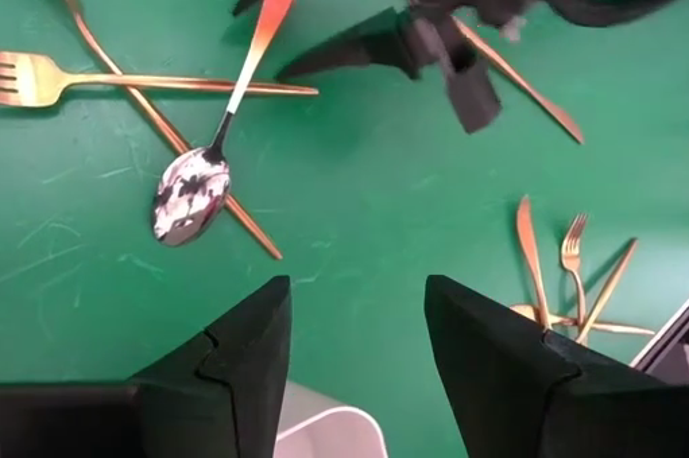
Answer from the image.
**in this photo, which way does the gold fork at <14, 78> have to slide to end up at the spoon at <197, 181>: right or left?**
Right

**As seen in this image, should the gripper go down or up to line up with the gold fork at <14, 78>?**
Up

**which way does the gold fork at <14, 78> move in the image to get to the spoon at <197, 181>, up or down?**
Down

